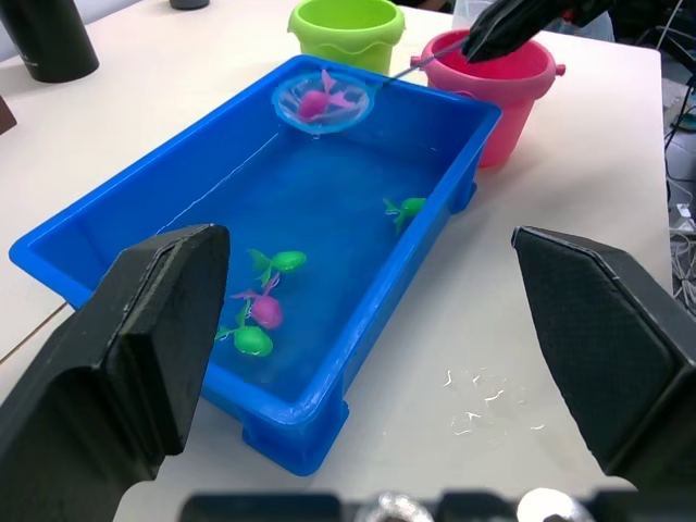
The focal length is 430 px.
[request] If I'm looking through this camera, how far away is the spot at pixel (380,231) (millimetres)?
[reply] 343 millimetres.
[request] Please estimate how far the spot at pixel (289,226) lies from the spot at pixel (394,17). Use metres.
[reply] 0.29 metres.
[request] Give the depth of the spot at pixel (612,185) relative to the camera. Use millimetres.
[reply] 416 millimetres.
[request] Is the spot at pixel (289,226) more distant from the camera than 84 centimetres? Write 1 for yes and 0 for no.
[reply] 0
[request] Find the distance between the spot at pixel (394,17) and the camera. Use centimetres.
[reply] 47 centimetres.
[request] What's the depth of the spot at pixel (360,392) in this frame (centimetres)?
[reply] 26 centimetres.
